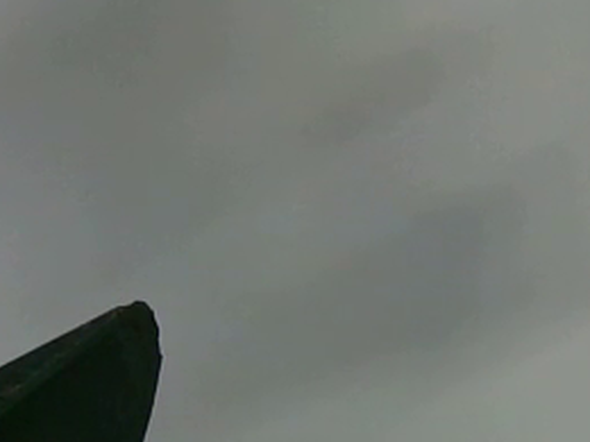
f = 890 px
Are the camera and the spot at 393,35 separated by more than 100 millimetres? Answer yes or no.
yes

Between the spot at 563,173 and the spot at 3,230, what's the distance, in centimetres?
15.4

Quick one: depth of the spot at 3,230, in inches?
10.3

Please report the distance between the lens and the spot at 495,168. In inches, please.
8.5

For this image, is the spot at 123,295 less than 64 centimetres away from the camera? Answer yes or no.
yes

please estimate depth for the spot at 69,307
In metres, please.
0.273

